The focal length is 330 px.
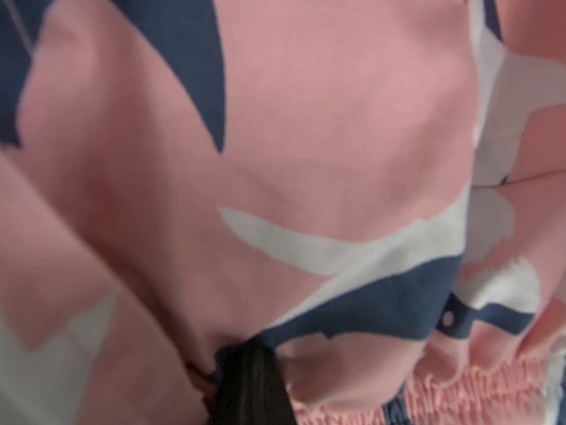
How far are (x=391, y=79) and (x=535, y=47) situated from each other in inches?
2.48

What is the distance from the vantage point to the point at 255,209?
7.2 centimetres

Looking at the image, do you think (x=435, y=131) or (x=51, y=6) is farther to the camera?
(x=435, y=131)

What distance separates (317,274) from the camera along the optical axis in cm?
8.2

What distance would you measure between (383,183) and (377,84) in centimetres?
2.0

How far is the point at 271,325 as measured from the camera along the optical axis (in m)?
0.085

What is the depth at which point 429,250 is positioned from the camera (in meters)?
0.091

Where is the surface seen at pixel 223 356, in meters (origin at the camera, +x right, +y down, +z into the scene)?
(-0.015, 0.032, 0.084)

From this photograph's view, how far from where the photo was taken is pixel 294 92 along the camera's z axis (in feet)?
0.202

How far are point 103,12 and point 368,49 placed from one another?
0.156ft

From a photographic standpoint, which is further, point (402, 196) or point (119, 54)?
point (402, 196)

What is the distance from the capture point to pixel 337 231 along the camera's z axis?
3.03 inches

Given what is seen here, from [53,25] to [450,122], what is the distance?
0.260ft

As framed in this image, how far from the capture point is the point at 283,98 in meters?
0.061

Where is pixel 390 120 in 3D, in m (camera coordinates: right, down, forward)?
(0.022, -0.018, 0.070)

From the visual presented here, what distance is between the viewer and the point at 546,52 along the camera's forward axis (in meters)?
0.098

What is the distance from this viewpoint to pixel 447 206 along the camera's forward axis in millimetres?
84

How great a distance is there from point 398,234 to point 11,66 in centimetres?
8.4

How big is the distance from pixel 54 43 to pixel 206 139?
0.094 feet

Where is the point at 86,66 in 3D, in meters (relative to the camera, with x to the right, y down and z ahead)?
(-0.033, -0.023, 0.052)
